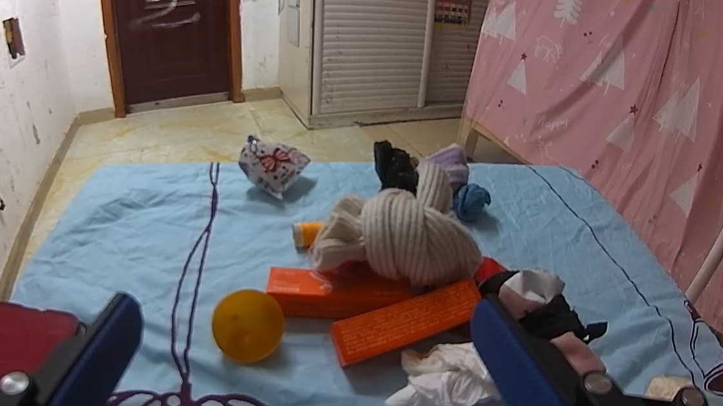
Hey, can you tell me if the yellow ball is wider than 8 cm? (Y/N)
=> N
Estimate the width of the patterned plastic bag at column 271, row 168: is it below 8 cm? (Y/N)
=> Y
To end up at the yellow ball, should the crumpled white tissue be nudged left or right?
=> left
